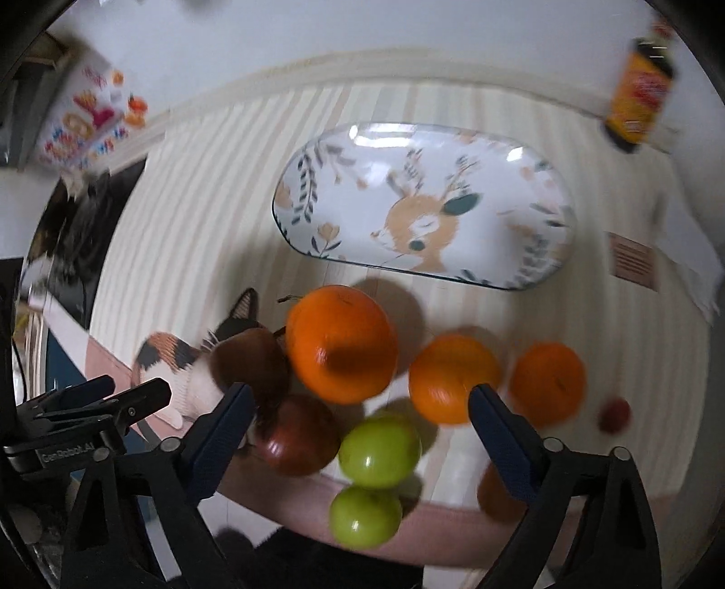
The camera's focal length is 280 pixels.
Query: The table seen at (204,190) vs the deer plate seen at (426,204): how much deeper into the scene is the first (cm)?
Result: 7.9
Query: Next: the spot at pixel (271,336) or the big orange seen at (340,343), which is closer to the camera?
Result: big orange seen at (340,343)
Query: What's the z-distance of the spot at pixel (508,234) from the camera (cm)?
Result: 20.8
Query: Distance of the spot at pixel (344,392) from the lens (cm)?
Result: 17.4
